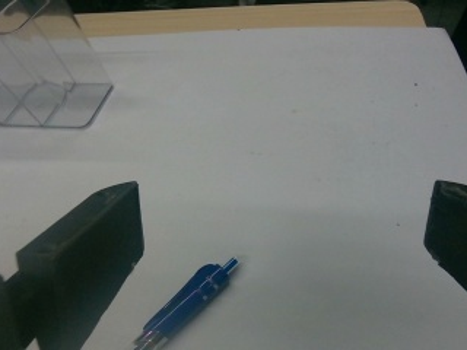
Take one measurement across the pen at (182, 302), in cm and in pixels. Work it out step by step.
True span ≈ 1.4 cm
Opposite edges: (175, 294), (194, 314)
Apparent span = √((194 - 175)² + (314 - 294)²) = 28 px
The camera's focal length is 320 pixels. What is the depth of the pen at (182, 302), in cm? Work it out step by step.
Distance = focal length · true span / apparent span = 320 · 1.4 / 28 = 16.0 cm
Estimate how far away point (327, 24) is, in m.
0.352
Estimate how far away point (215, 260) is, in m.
0.185
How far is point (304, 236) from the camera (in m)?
0.187
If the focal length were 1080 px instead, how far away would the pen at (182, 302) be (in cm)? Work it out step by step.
Distance = focal length · true span / apparent span = 1080 · 1.4 / 28 = 54.0 cm
